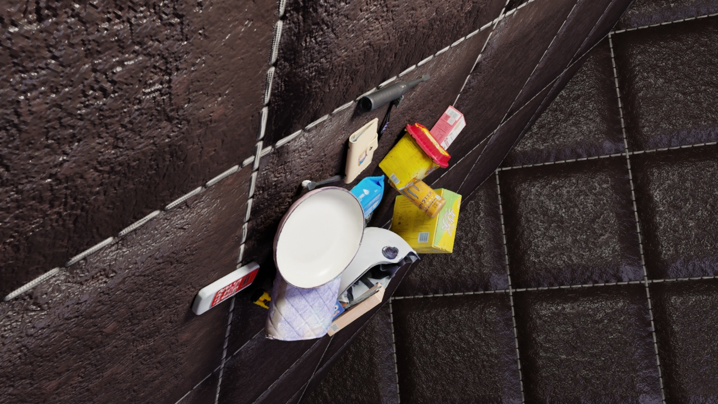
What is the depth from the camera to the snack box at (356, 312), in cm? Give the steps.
Edge pixels: (329, 336), (384, 287)
Real size across the view ≈ 17.7 cm
Size in pixels = √((384 - 329)² + (336 - 287)²) = 74 px
Focal length ≈ 510 px
Depth = focal length · real size / size in pixels = 510 · 17.7 / 74 = 122.0 cm
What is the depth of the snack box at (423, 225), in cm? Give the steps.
Edge pixels: (391, 220), (457, 220)
Real size across the view ≈ 17.7 cm
Size in pixels = 457 - 391 = 66 px
Depth = focal length · real size / size in pixels = 510 · 17.7 / 66 = 136.8 cm
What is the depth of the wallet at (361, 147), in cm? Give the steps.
Edge pixels: (377, 118), (346, 184)
Real size across the view ≈ 13.4 cm
Size in pixels = √((377 - 346)² + (184 - 118)²) = 73 px
Depth = focal length · real size / size in pixels = 510 · 13.4 / 73 = 93.6 cm
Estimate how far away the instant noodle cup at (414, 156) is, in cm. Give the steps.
Edge pixels: (388, 179), (434, 139)
Real size across the view ≈ 13.5 cm
Size in pixels = √((434 - 388)² + (179 - 139)²) = 61 px
Depth = focal length · real size / size in pixels = 510 · 13.5 / 61 = 112.9 cm
